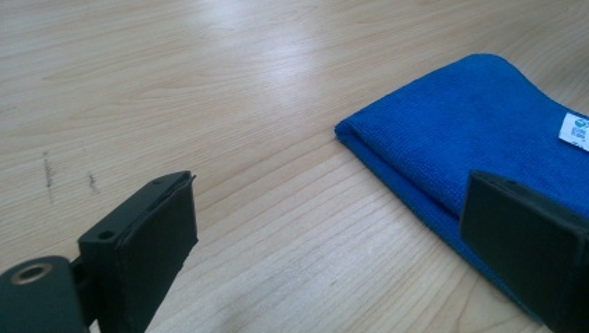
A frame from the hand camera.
Depth of the cloth at x=478, y=132 from the viewer?
About 191 millimeters.
If I'm looking through this camera, how far away is pixel x=167, y=269?
About 76 millimeters.
Not the pixel distance, the real one: how far is the cloth at x=478, y=132 from pixel x=345, y=226?
About 109 millimeters.
What depth would a depth sensor at the camera report for pixel x=417, y=165?
About 167 millimeters.
I need the actual distance from pixel x=167, y=269 to pixel x=92, y=150, not the on-screen one.
About 150 millimeters.
Given pixel x=93, y=53 and pixel x=345, y=226, return the one farther from the camera.
Pixel x=93, y=53.
For pixel x=131, y=271 and pixel x=341, y=113, which is farther from the camera?
Pixel x=341, y=113.
What's the z-distance of pixel x=92, y=150 from the camera?
About 187 millimeters.
